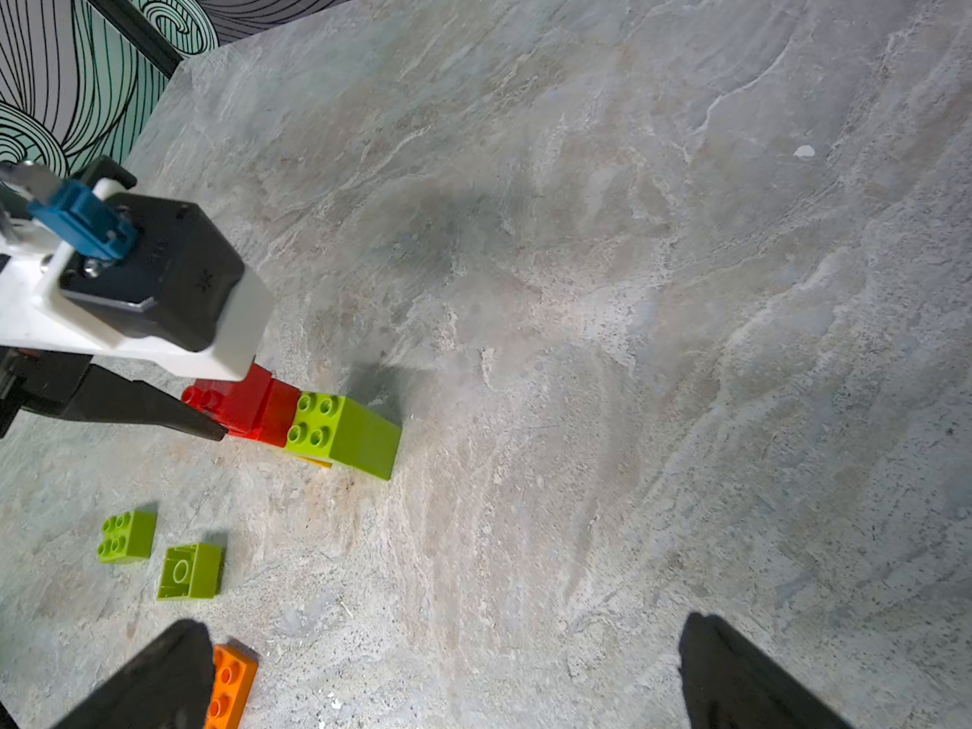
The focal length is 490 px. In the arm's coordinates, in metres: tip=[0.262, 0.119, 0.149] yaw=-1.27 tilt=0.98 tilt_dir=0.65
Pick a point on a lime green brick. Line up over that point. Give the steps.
Lime green brick: at (193, 561)
Going straight down, the gripper lands at: (589, 625)
Error right in the image ~ -0.240 m
Error up in the image ~ 0.029 m
Image right, in the arm's axes = (cos(yaw), sin(yaw)) = (cos(-1.27), sin(-1.27)) = (0.296, -0.955)
Image up, in the arm's axes = (-sin(yaw), cos(yaw)) = (0.955, 0.296)
Move = error right * image right + error up * image up = -0.240 * (0.296, -0.955) + 0.029 * (0.955, 0.296) = (-0.043, 0.238) m
Goal = tip + move = (0.262, 0.119) + (-0.043, 0.238) = (0.219, 0.357) m
Length of the move = sqrt((-0.043)**2 + 0.238**2) = 0.242 m
Lined up to begin with (within 0.02 m)? 0.242 >= 0.02, so no
